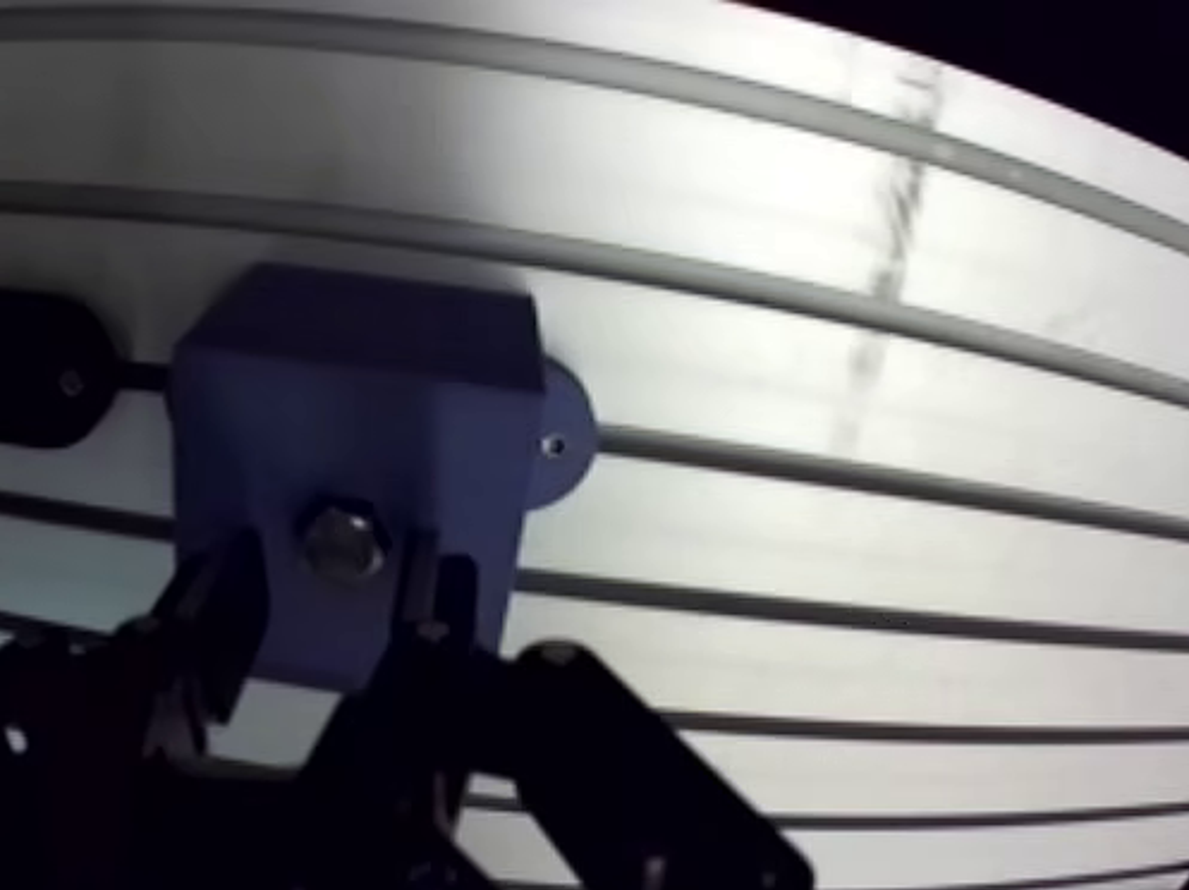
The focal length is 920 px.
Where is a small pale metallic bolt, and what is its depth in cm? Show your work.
Pixel: (343, 534)
Edges: (323, 502), (362, 582)
Apparent span = √((362 - 323)² + (582 - 502)²) = 89 px
Physical span ≈ 1.8 cm
Depth = focal length × physical span / apparent span = 920 × 1.8 / 89 = 18.6 cm
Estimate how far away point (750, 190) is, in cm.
22.4
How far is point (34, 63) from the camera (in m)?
0.206
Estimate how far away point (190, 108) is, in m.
0.214
